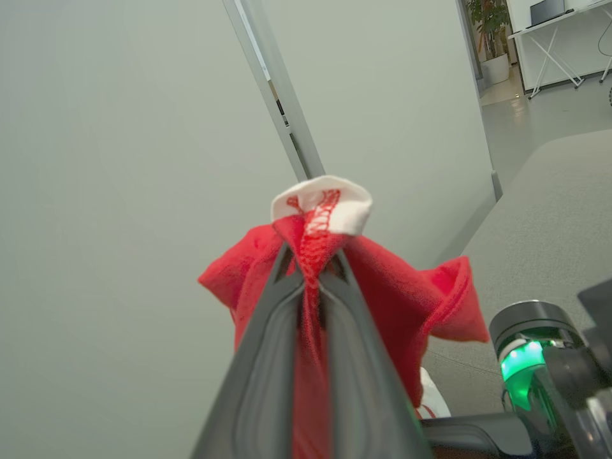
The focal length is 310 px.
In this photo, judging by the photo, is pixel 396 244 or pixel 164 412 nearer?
pixel 164 412

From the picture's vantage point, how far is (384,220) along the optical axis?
0.95m

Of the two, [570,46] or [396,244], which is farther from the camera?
[570,46]

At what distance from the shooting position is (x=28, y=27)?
44.2cm

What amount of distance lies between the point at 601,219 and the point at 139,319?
3.019 ft

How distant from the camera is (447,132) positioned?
111.1cm

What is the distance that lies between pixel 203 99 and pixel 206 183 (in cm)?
16.3

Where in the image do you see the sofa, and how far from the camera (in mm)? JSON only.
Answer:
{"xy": [594, 192], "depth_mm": 700}

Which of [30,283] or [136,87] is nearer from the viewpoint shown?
[30,283]

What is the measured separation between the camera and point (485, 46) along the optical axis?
146.60 inches

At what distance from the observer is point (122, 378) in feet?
1.75

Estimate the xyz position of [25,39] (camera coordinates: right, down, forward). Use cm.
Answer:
(-41.7, -28.5, 44.1)

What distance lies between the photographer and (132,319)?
21.36 inches

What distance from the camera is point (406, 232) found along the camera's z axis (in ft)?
3.32

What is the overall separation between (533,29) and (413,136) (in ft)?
9.27

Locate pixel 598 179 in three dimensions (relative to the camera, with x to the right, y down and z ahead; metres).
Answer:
(0.712, -0.123, 0.739)

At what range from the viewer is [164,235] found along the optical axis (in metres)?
0.57

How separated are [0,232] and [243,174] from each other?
16.34 inches
